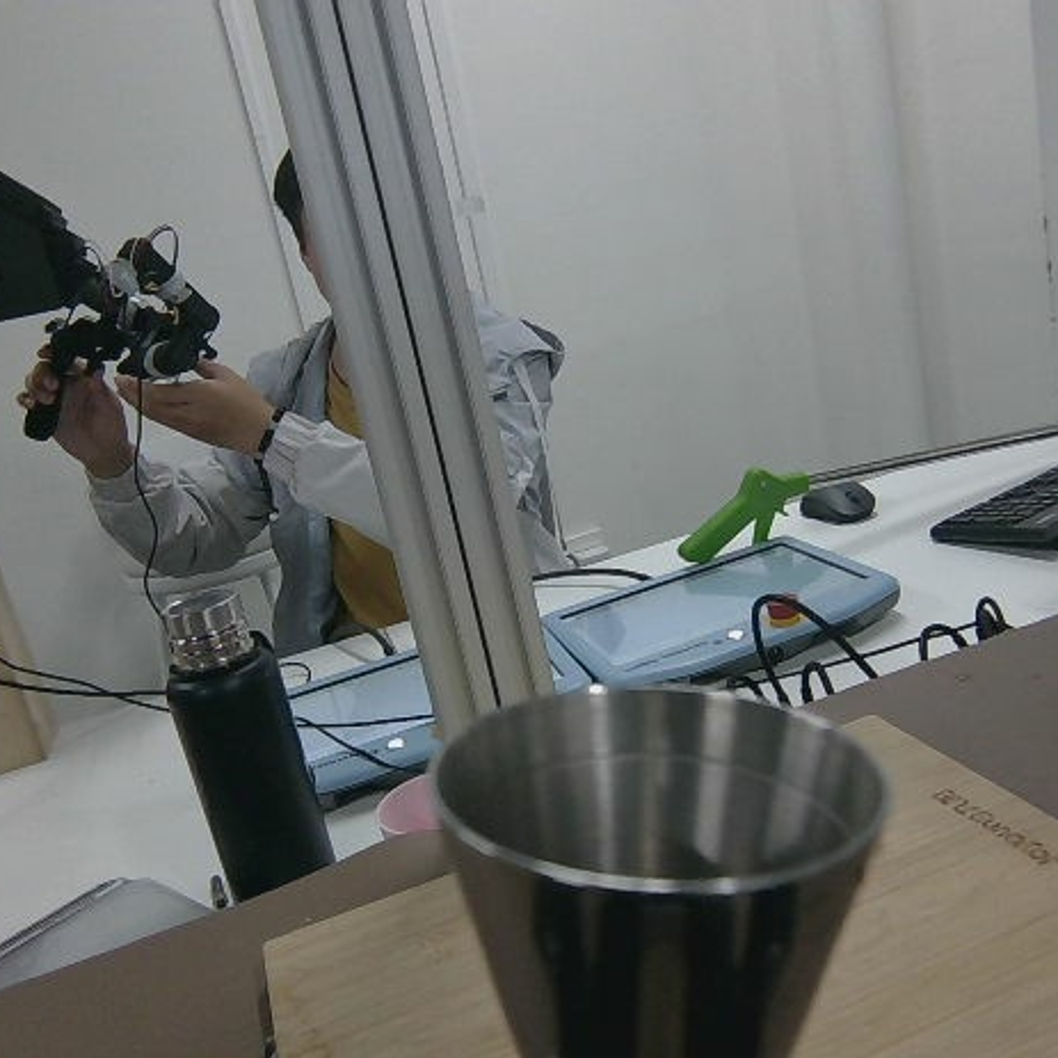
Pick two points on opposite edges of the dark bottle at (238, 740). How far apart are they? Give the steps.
Real size ≈ 6.6 cm
Opposite edges: (188, 757), (292, 722)
Size in pixels = √((292 - 188)² + (757 - 722)²) = 110 px
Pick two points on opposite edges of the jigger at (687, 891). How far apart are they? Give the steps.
Real size ≈ 7.3 cm
Opposite edges: (462, 891), (853, 891)
Size in pixels = 853 - 462 = 391 px
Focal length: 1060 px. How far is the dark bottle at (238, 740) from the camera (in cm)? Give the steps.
Distance from the camera = focal length × real size / size in pixels = 1060 × 6.6 / 110 = 63.6 cm
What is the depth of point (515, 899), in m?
0.186
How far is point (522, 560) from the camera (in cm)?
52.9
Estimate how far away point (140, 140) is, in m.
2.177
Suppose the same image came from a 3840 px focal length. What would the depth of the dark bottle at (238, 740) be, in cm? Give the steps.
Distance from the camera = focal length × real size / size in pixels = 3840 × 6.6 / 110 = 230.4 cm
